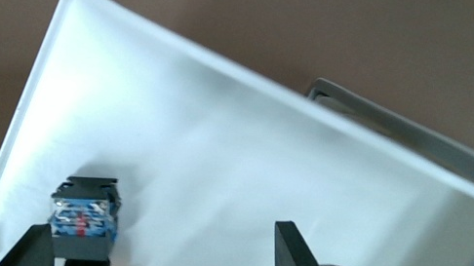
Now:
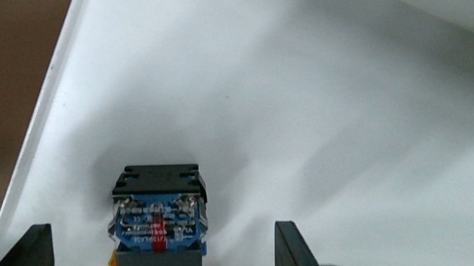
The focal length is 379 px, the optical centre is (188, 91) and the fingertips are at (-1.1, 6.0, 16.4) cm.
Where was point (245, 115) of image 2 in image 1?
[152, 148]
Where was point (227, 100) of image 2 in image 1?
[140, 138]
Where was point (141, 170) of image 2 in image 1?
[77, 180]
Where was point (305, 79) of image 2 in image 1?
[195, 128]
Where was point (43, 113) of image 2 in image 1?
[12, 138]
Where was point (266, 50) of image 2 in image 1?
[169, 108]
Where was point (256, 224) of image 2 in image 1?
[156, 222]
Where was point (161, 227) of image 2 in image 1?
[81, 220]
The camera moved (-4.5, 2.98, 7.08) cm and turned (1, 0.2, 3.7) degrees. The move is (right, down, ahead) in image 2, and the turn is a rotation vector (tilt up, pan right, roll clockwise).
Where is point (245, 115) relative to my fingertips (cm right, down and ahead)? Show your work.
Same point in image 1: (152, 148)
Lens distortion: small
Corrected for the turn = (152, 148) rotated by (-1, -0.2, -3.7) degrees = (155, 157)
Parallax in x = 155 - 245 = -90 px
Pixels from centre = 155 - 188 = -33 px
Depth = (focal length * move right - pixels from centre * move ahead) / parallax = (379 * (-4.5) - (-33) * 7.08) / (-90) = (-1705.5 - (-233.64)) / (-90) = -1471.86 / (-90) = 16.4 cm
Right of the camera = (x - centre x) * depth / focal length = (245 - 188) * 16.4 / 379 = 2.5 cm
Down from the camera = (y - centre y) * depth / focal length = (115 - 91) * 16.4 / 379 = 1.0 cm
Offset = (right, down, depth) - fingertips = (2.5, 1.0, 16.4) - (-1.1, 6.0, 16.4) = (3.6, -5.0, 0.0) cm
If I closed now, would that point be between the fingertips? no
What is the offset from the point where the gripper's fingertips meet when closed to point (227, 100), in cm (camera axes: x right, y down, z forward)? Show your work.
Same point in image 1: (140, 138)
Lens distortion: small
Corrected for the turn = (140, 138) rotated by (-1, -0.2, -3.7) degrees = (142, 148)
Parallax in x = 142 - 227 = -85 px
Pixels from centre = 142 - 188 = -46 px
Depth = (focal length * move right - pixels from centre * move ahead) / parallax = (379 * (-4.5) - (-46) * 7.08) / (-85) = (-1705.5 - (-325.68)) / (-85) = -1379.82 / (-85) = 16.2 cm
Right of the camera = (x - centre x) * depth / focal length = (227 - 188) * 16.2 / 379 = 1.7 cm
Down from the camera = (y - centre y) * depth / focal length = (100 - 91) * 16.2 / 379 = 0.4 cm
Offset = (right, down, depth) - fingertips = (1.7, 0.4, 16.2) - (-1.1, 6.0, 16.4) = (2.8, -5.6, -0.2) cm
If I closed now, would that point be between the fingertips? no
